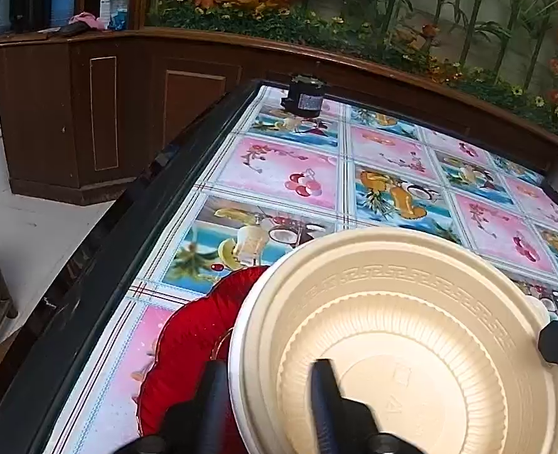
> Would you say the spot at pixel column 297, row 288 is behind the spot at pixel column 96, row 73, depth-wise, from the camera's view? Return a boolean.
false
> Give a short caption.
Cream bowl and red scalloped dish on a fruit-patterned tablecloth
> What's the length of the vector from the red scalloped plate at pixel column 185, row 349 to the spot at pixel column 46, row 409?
4 inches
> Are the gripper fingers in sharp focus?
No, they're blurry
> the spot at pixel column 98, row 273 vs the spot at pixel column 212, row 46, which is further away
the spot at pixel column 212, row 46
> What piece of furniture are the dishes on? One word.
Table
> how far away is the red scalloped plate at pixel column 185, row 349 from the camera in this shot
7 inches
